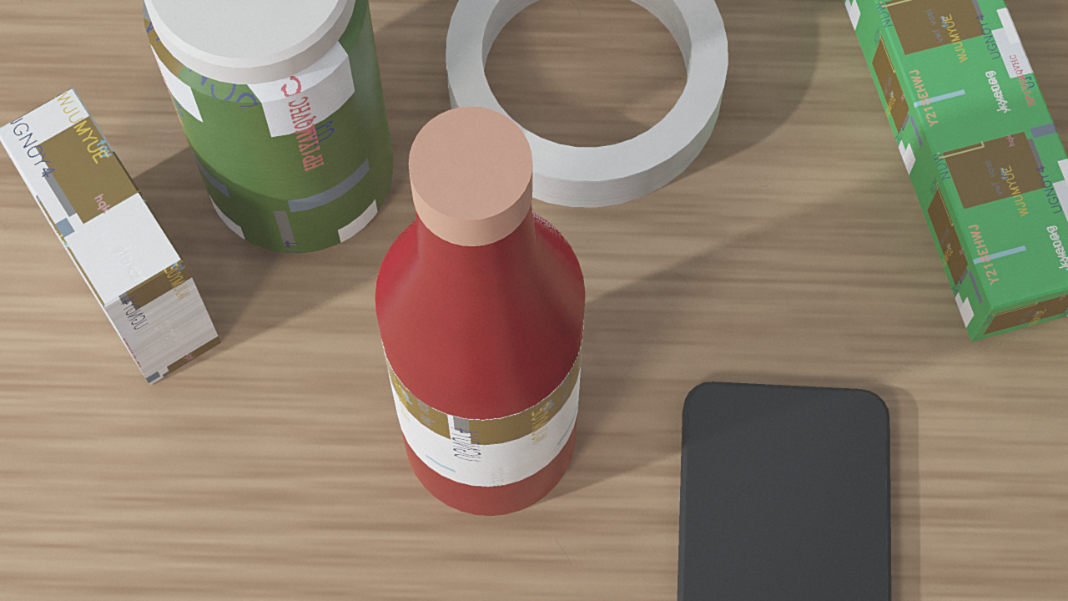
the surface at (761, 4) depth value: 76.4 centimetres
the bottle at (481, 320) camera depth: 54.1 centimetres
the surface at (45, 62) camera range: 75.6 centimetres
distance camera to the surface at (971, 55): 71.7 centimetres
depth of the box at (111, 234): 64.4 centimetres
